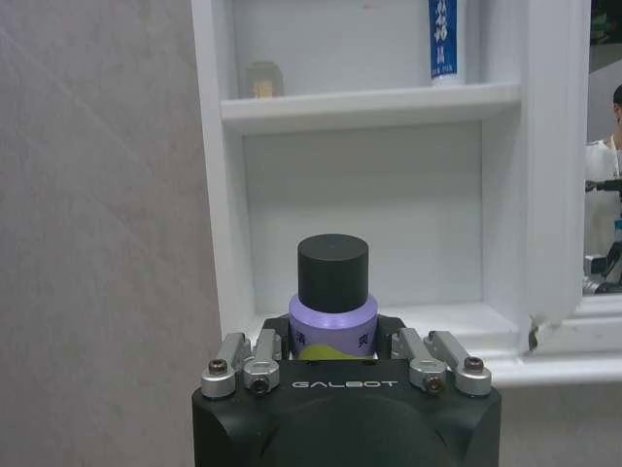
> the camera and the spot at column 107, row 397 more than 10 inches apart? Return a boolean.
True
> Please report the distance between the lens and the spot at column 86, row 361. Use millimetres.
460 millimetres
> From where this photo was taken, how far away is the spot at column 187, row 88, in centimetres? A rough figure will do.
41 centimetres
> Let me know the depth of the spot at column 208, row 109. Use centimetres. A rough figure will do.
33 centimetres
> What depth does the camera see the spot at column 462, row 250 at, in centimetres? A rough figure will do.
41 centimetres
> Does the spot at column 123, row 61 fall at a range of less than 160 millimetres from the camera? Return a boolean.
False
